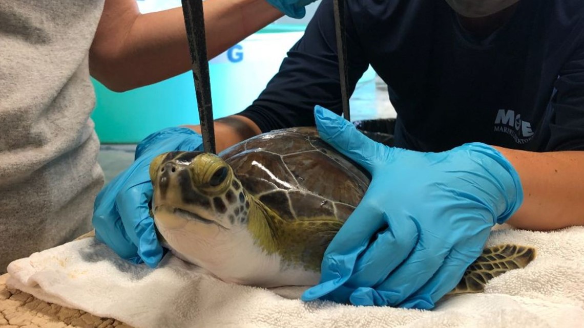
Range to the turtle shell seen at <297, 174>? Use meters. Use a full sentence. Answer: From where the picture was taken, the turtle shell seen at <297, 174> is about 0.551 meters away.
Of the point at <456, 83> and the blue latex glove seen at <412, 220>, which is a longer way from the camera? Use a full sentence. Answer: Measured from the camera, the farther of the point at <456, 83> and the blue latex glove seen at <412, 220> is the point at <456, 83>.
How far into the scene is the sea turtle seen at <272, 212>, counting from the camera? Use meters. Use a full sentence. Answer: From the viewpoint of this photo, the sea turtle seen at <272, 212> is 0.528 meters away.
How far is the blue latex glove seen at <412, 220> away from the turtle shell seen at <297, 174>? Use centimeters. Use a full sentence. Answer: The straight-line distance between the blue latex glove seen at <412, 220> and the turtle shell seen at <297, 174> is 10.5 centimeters.
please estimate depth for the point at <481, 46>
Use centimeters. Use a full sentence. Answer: The depth of the point at <481, 46> is 67.8 centimeters.
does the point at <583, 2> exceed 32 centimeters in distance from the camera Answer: yes
